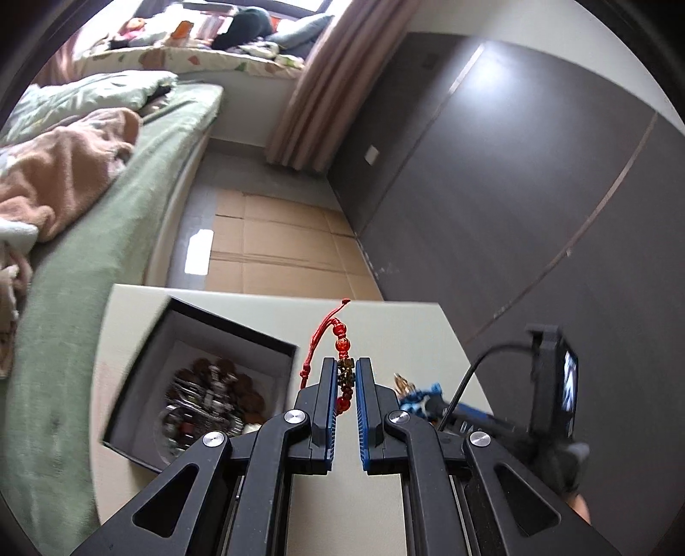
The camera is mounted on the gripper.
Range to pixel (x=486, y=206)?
About 668 mm.
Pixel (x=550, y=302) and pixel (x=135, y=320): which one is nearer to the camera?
Pixel (x=135, y=320), it seems.
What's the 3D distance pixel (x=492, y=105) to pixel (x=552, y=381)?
Roughly 907 mm.
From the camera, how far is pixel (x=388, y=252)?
About 1058 mm from the camera.
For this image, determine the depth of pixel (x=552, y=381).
The depth is 132 mm.
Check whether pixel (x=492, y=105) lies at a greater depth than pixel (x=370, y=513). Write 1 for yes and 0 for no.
1
